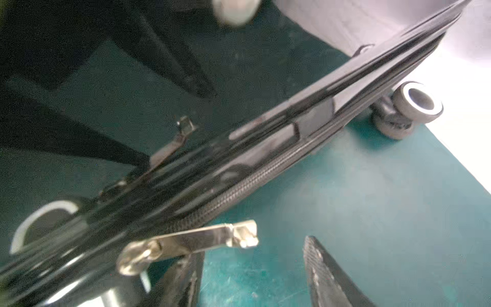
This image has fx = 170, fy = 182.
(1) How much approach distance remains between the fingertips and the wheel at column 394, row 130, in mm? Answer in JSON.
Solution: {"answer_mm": 173}
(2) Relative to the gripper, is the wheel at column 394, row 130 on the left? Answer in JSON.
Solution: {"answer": false}
